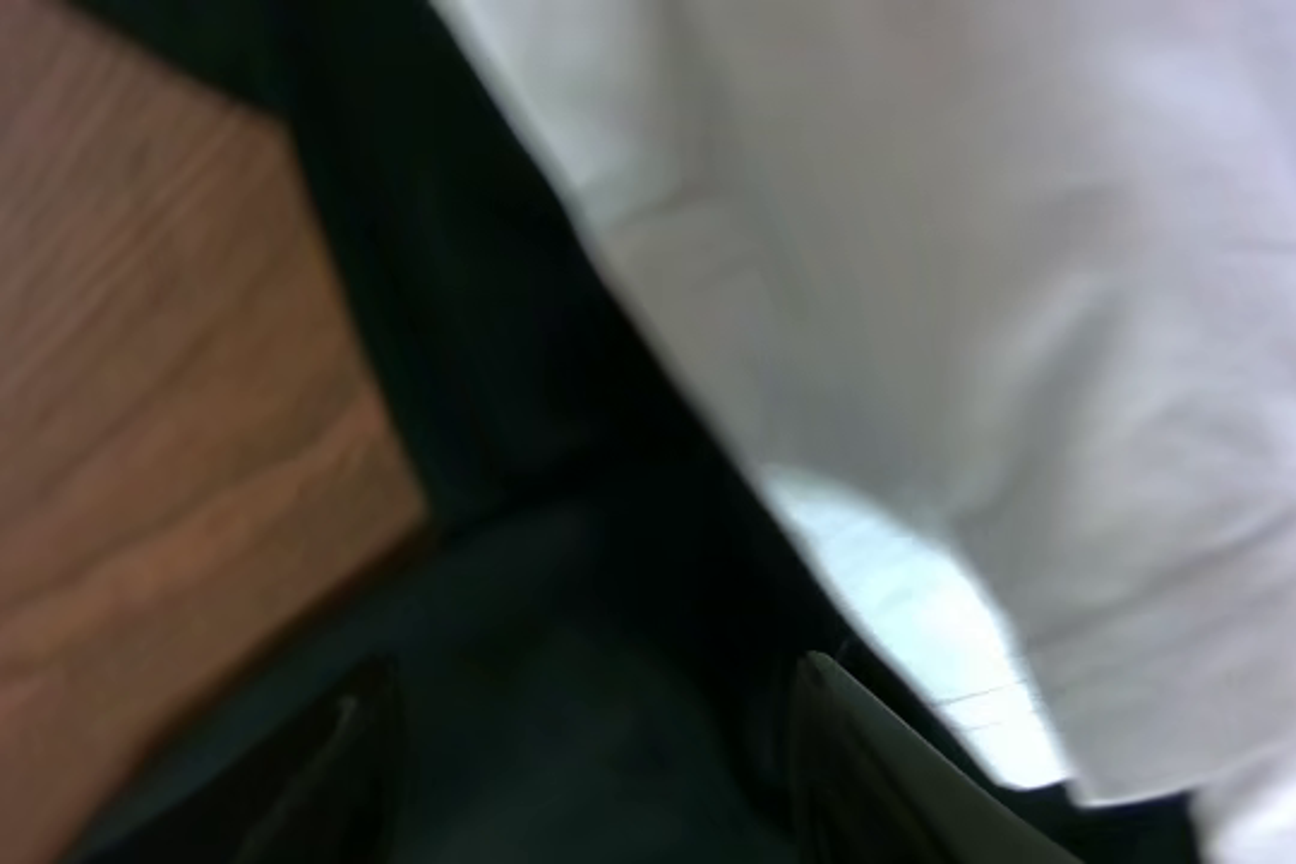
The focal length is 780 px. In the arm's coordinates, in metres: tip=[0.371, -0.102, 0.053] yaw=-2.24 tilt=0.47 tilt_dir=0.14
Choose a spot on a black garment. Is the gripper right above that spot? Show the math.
Black garment: at (608, 620)
Spot straight below the gripper: (705, 575)
Error right in the image: about -0.020 m
Error up in the image: about -0.012 m
Image right, in the arm's axes = (cos(yaw), sin(yaw)) = (cos(-2.24), sin(-2.24)) = (-0.620, -0.784)
Image up, in the arm's axes = (-sin(yaw), cos(yaw)) = (0.784, -0.620)
Move = error right * image right + error up * image up = -0.020 * (-0.620, -0.784) + (-0.012) * (0.784, -0.620) = (0.003, 0.023) m
Goal = tip + move = (0.371, -0.102) + (0.003, 0.023) = (0.374, -0.079) m
Distance to move = sqrt(0.003^2 + 0.023^2) = 0.023 m
Lined up (within 0.02 m)? 0.023 >= 0.02, so no
